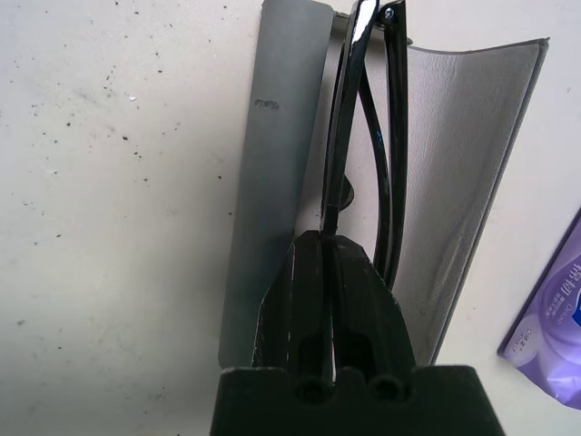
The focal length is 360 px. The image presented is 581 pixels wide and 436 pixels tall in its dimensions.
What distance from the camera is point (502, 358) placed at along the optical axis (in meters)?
0.237

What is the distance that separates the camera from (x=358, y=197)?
16.5cm

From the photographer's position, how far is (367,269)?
0.322 ft

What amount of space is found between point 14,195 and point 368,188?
0.143 m

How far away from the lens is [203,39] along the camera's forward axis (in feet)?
0.425

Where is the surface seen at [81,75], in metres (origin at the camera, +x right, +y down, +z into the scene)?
(-0.073, -0.050, 0.124)

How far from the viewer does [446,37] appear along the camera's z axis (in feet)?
0.500

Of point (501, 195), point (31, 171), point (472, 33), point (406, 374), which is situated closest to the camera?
point (406, 374)

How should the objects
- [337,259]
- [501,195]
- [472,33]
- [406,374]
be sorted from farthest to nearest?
1. [501,195]
2. [472,33]
3. [337,259]
4. [406,374]

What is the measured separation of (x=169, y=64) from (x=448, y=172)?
11.6cm

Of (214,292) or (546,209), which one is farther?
(546,209)

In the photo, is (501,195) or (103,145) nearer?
(103,145)

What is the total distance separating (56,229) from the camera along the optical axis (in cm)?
13.9

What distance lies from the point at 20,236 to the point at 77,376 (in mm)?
72

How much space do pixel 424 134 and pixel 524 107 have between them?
0.170 ft

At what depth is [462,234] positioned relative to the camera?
13.5cm

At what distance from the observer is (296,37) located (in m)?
0.113

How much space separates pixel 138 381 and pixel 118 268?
0.063m

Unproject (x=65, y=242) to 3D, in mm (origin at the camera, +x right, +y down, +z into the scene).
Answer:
(-90, 10, 141)

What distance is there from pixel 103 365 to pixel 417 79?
0.635ft

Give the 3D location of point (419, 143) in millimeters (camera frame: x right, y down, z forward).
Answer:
(60, -34, 163)

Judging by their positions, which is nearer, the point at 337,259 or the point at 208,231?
the point at 337,259

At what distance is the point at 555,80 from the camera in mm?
174
